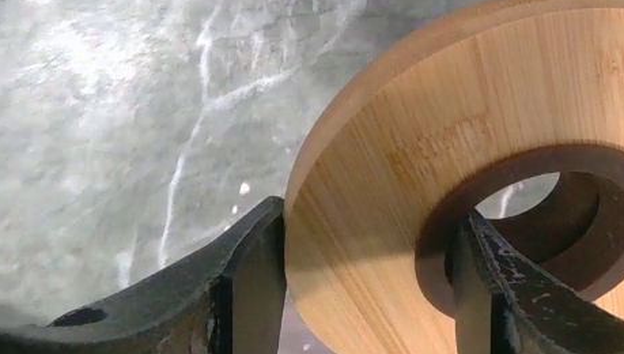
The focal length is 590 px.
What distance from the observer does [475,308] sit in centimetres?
10.7

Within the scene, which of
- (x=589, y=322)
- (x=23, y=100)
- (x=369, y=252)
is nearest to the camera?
(x=589, y=322)

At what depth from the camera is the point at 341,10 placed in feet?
0.580

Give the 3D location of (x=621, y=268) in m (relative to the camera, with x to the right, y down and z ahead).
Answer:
(0.079, 0.024, 0.141)

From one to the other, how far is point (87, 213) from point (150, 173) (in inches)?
1.12

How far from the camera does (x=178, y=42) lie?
0.597ft

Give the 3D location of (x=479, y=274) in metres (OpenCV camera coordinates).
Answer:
(0.029, 0.017, 0.100)

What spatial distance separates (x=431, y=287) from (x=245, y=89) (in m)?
0.091

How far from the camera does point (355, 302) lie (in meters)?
0.143

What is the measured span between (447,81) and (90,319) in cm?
7.0

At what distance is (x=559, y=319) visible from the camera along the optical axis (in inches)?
2.92

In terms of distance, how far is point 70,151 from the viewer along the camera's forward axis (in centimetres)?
20.4

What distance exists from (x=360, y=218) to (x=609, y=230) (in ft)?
0.217

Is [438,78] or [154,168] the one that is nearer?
[438,78]

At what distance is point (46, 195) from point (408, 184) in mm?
144

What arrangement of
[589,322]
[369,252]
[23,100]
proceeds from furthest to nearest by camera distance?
[23,100]
[369,252]
[589,322]

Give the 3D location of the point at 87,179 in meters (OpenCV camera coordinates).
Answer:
(-0.074, 0.000, 0.211)

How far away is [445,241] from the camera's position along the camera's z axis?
131 millimetres

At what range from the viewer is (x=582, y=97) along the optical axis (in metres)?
0.109

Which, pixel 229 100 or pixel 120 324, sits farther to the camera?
pixel 229 100

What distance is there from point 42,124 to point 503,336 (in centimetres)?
16.6

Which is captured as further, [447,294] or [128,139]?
[128,139]

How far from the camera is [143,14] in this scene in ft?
0.577
